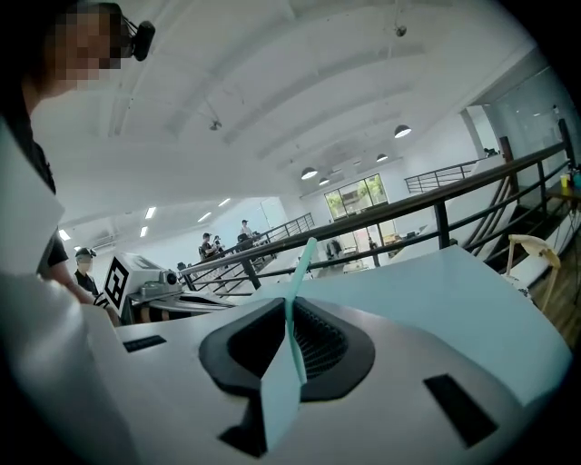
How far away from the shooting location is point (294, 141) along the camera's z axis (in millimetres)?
3979

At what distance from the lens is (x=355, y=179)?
20.728ft

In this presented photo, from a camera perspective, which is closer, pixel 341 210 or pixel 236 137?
pixel 236 137

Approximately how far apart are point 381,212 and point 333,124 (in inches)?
177.81

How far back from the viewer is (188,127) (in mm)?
1995

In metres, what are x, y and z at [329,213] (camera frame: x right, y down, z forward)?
(2.095, -0.920, 6.735)

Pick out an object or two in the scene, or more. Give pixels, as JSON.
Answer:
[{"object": "straw", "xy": [302, 272]}]

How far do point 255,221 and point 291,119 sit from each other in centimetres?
399.2

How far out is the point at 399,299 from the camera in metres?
0.387

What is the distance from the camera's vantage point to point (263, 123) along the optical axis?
9.648 feet

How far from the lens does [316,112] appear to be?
9.742 ft

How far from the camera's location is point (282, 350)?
38.6 cm

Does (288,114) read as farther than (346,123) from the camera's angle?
No

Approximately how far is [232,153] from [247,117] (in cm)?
126.8

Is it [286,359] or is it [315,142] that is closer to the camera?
[286,359]

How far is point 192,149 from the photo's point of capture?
8.333 ft

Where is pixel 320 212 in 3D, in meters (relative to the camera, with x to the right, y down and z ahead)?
(1.586, -0.964, 6.784)

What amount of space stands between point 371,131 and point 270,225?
18.371ft
